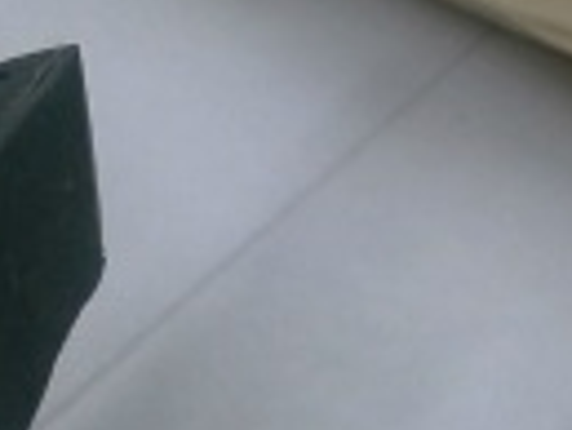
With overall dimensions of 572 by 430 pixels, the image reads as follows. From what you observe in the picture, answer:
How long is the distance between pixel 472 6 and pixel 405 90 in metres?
0.022

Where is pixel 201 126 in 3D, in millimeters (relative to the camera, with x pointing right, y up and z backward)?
(-14, 15, -165)

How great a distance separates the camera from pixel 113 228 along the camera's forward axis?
154 millimetres

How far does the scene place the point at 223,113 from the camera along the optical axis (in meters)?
0.167

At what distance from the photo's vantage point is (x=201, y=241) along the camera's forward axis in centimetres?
15.5

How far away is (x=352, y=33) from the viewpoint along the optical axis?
0.179m

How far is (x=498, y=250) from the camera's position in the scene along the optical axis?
0.531 ft

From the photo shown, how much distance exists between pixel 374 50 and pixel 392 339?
0.056 metres

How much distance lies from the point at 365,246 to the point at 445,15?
5.4 cm

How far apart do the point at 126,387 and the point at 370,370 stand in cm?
3.7

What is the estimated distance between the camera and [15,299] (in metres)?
0.091

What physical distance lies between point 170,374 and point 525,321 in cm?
5.8

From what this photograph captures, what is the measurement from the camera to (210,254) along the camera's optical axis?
0.506 ft

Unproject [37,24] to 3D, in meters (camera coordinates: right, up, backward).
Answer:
(-0.043, 0.033, -0.170)

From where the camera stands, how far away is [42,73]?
0.103m

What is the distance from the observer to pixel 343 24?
18.0 cm

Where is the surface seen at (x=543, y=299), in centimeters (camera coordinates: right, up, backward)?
(4.3, -1.4, -15.9)

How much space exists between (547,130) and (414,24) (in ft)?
0.106
